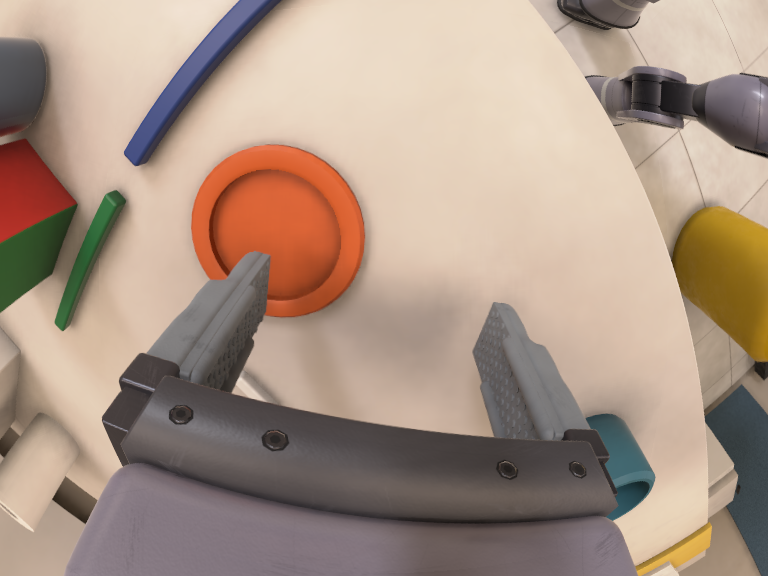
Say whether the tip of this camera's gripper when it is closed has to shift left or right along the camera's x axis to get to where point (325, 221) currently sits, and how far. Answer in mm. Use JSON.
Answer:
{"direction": "left", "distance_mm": 25}

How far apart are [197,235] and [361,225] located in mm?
84

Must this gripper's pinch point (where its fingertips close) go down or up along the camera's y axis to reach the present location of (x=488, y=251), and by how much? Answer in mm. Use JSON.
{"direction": "up", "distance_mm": 26}

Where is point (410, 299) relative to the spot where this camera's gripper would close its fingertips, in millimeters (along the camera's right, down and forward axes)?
(16, -2, 35)

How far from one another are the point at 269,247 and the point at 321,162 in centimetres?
5.2

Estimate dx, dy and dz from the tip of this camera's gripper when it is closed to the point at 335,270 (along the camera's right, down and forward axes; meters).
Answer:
(-0.021, -0.016, 0.022)

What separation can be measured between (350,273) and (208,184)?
0.082 meters

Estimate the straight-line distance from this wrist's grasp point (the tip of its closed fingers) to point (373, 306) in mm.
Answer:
37

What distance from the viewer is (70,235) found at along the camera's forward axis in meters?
0.169

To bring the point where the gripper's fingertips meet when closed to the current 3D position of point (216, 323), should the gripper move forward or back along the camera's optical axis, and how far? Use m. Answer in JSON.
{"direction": "back", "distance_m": 0.058}

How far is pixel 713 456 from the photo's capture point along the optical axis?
86.5 cm

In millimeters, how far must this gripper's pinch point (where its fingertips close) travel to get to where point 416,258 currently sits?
38

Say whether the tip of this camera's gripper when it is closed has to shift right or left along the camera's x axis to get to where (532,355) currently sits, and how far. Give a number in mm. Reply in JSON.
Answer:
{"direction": "right", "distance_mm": 54}

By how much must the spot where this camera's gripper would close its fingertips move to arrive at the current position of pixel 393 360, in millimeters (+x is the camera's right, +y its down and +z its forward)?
(8, 34, 54)

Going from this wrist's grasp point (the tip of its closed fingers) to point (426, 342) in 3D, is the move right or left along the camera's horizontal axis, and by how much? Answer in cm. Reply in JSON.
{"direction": "right", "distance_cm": 2.6}

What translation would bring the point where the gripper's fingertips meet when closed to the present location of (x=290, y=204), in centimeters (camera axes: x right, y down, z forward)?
(-4.2, -4.7, 1.2)

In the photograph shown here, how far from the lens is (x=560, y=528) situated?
4.9 cm

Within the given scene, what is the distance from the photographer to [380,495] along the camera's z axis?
0.169 feet

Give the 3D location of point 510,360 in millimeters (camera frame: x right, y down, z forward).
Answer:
(44, 25, 118)

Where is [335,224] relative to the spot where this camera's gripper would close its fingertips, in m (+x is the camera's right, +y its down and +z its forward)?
(-0.021, -0.038, 0.016)
